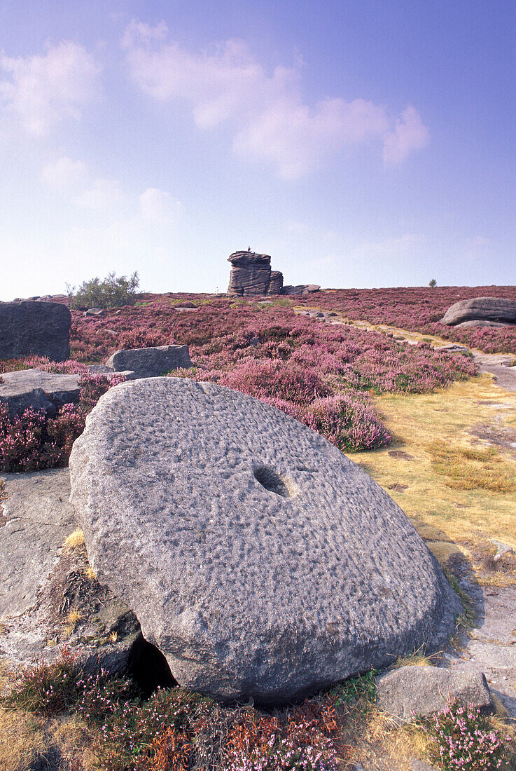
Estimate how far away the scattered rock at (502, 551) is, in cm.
406.2
